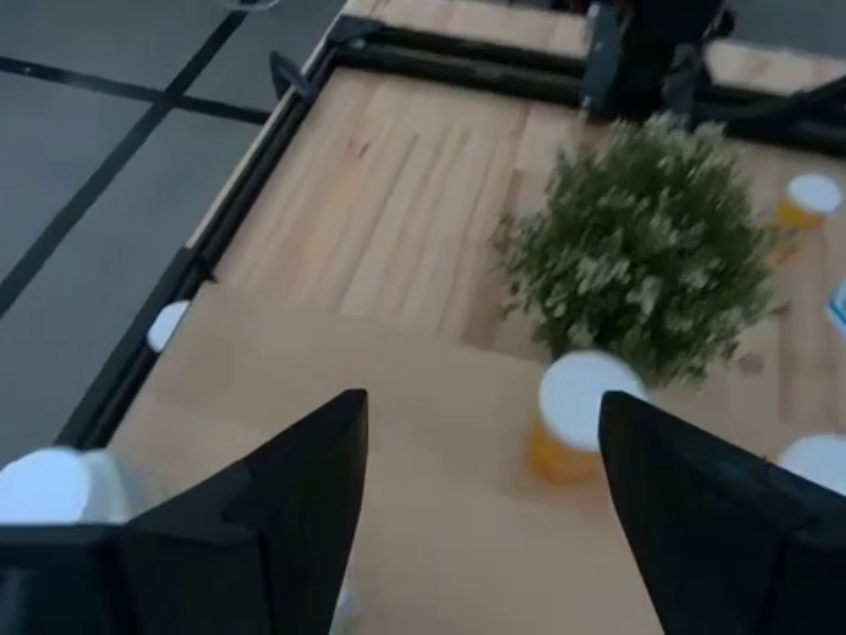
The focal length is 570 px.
Judged from the camera's view, is the sentence 'the round white cap located at (832, 459) is not on the gripper's left' true or false?
true

Is the statement 'the round white cap located at (832, 459) is to the left of the gripper, as the camera sees it' false or true?
false

